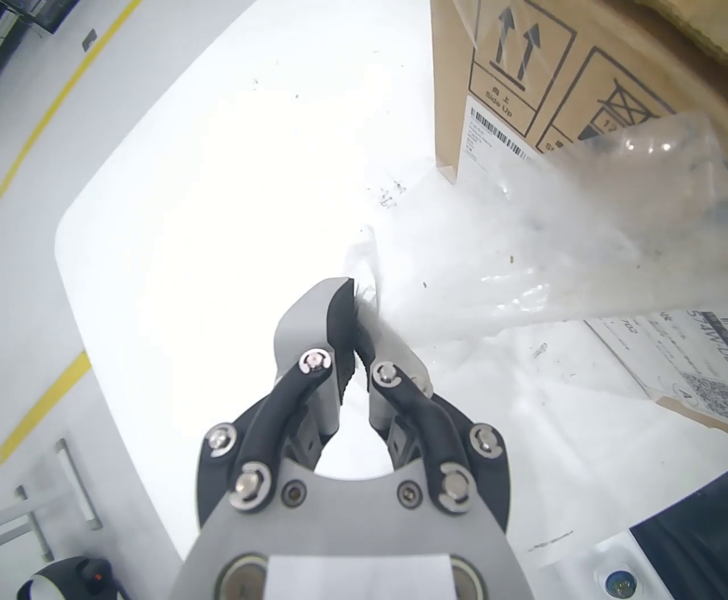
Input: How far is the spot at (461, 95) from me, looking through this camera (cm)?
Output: 12.2
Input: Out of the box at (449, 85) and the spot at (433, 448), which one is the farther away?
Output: box at (449, 85)
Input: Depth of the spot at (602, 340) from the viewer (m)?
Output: 0.184
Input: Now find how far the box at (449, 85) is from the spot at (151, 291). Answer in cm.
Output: 34.5
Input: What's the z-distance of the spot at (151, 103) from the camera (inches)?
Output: 45.3
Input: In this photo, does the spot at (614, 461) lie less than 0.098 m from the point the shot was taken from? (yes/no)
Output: No
